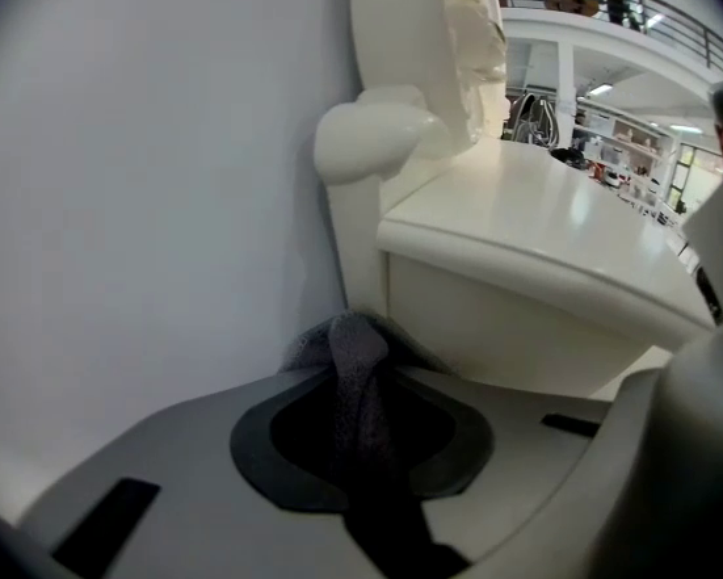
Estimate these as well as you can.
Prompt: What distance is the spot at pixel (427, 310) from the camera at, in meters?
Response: around 0.085 meters

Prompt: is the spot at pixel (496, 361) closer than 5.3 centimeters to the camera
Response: no

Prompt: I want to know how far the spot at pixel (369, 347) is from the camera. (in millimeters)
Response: around 99 millimeters

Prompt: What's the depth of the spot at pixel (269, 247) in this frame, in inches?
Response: around 2.7 inches

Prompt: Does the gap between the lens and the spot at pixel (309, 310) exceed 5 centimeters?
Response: yes

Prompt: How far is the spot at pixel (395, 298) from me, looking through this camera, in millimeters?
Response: around 94 millimeters

